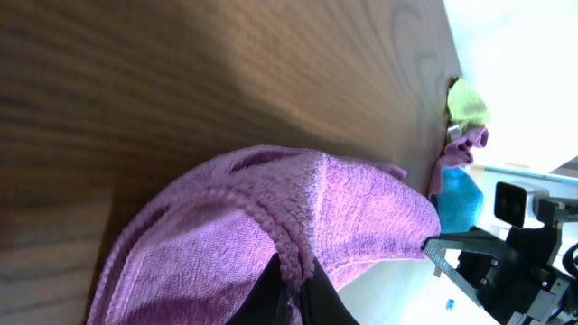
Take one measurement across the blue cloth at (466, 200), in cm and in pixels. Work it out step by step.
Real size ≈ 8.7 cm
Edge pixels: (437, 200), (482, 200)
Apparent size = 482 - 437 = 45 px
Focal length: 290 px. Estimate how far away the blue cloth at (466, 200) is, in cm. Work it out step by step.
Distance = focal length × real size / apparent size = 290 × 8.7 / 45 = 56.1 cm
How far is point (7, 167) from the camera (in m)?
0.076
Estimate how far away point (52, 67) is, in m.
0.080
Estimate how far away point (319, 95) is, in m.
0.190
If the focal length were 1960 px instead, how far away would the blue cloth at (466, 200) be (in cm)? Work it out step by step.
Distance = focal length × real size / apparent size = 1960 × 8.7 / 45 = 378.9 cm
